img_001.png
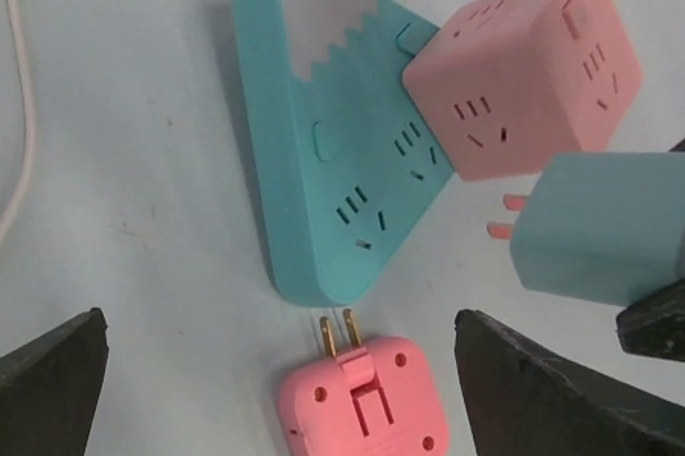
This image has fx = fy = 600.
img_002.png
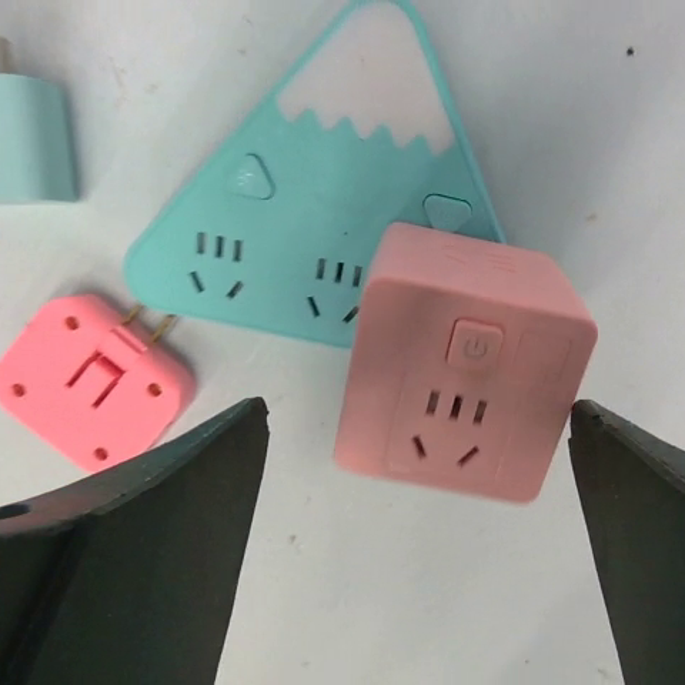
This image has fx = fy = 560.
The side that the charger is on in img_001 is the right.
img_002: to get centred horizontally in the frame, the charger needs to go right.
